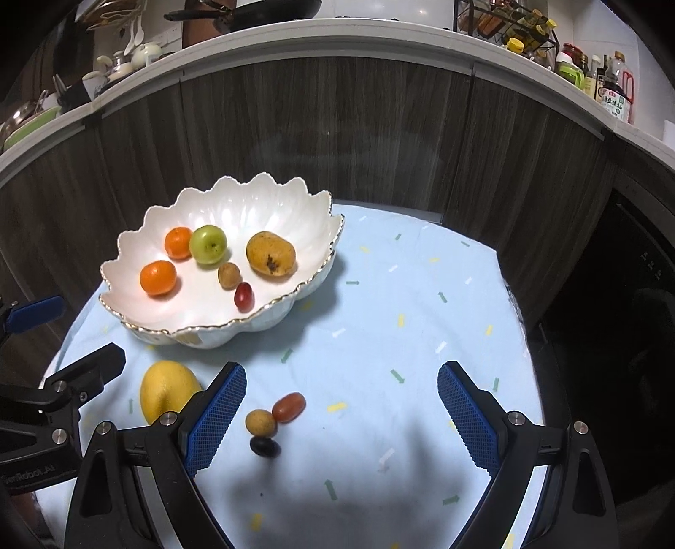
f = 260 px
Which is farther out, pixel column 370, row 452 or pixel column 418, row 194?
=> pixel column 418, row 194
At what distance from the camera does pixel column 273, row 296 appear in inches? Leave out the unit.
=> 10.3
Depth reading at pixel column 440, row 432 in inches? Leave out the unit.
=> 6.7
